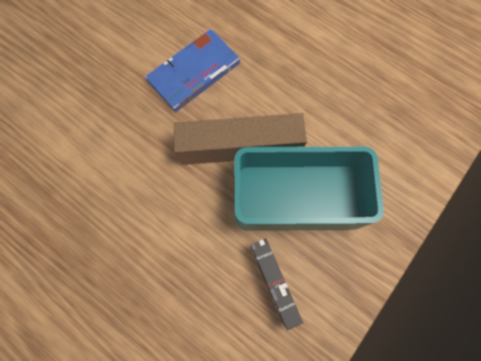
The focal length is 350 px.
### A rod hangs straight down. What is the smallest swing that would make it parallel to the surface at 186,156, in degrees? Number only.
0

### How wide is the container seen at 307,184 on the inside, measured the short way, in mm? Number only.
99

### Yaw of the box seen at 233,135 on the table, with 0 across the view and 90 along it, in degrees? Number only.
5

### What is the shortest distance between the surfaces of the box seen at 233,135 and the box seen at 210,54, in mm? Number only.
51

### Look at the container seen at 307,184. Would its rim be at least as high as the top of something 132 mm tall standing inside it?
no

